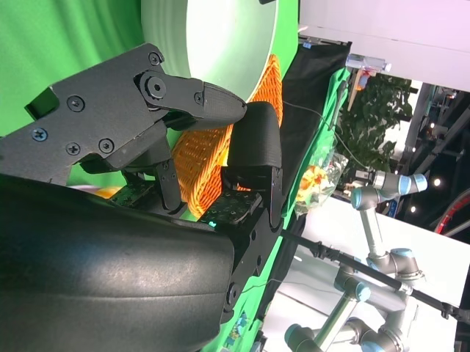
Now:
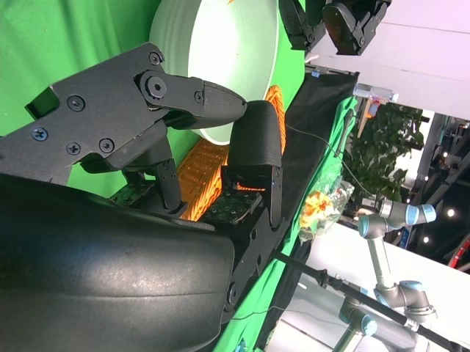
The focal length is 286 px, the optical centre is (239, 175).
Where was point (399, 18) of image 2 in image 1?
out of view
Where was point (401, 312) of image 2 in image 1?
[393, 277]
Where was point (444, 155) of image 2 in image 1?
[431, 126]
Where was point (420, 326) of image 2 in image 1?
[413, 290]
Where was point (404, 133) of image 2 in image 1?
[393, 105]
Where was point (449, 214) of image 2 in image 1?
[436, 183]
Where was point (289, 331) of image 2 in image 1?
[286, 301]
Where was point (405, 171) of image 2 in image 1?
[394, 143]
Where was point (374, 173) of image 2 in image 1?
[364, 146]
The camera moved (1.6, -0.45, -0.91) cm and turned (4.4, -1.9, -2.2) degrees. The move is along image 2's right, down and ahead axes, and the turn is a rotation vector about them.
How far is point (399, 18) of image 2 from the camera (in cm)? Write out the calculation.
Same point in image 1: out of view, so can't triangulate
Estimated depth ≈ 231.2 cm
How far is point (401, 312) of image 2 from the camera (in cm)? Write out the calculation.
Same point in image 1: (393, 277)
Lens distortion: small
Without the rotation = (393, 277) rotated by (-4.4, 1.9, 2.2) degrees = (406, 311)
Shift in x = 406 - 401 = 5 px, too small to triangulate
Estimated depth ≈ 154.4 cm
